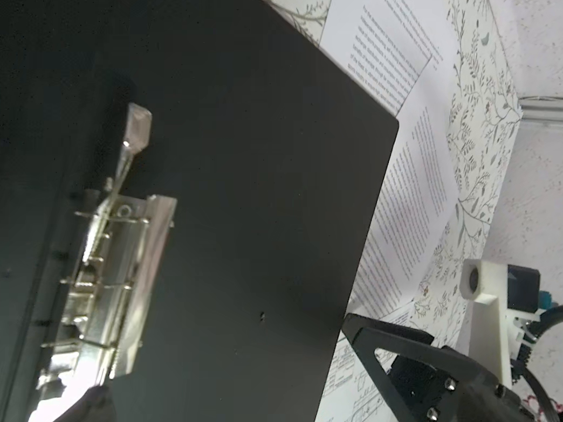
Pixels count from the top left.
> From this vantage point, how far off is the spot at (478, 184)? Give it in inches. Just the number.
20.6
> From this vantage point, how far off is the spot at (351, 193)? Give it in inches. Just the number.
10.9
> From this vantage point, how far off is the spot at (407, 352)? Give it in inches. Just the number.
9.6
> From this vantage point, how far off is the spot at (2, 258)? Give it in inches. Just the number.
5.0
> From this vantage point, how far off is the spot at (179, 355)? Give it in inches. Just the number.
7.6
